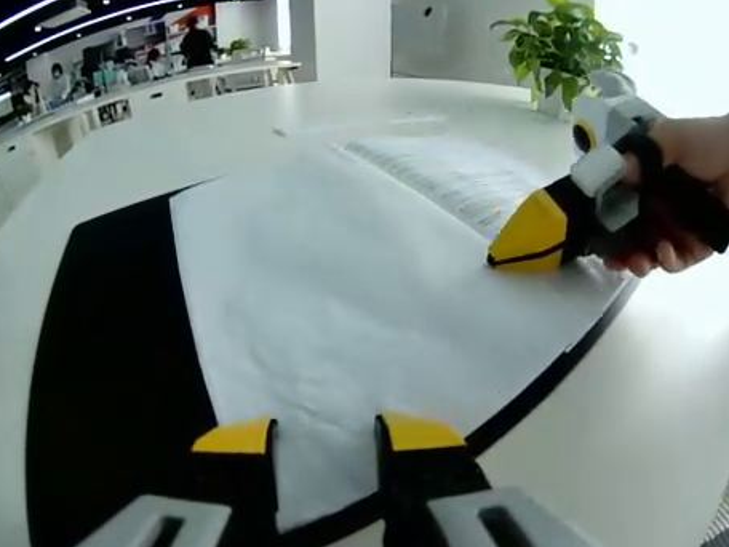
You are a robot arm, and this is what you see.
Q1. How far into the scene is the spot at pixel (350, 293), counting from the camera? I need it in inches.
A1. 7.1 in

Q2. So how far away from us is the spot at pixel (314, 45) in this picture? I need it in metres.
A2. 2.282 m

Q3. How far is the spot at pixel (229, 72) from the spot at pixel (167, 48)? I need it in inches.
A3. 114.3 in

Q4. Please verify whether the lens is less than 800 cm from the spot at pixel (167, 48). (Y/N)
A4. Y

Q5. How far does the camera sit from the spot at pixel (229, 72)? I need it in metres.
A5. 1.890 m

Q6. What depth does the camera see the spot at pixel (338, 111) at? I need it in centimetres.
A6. 55.5 cm

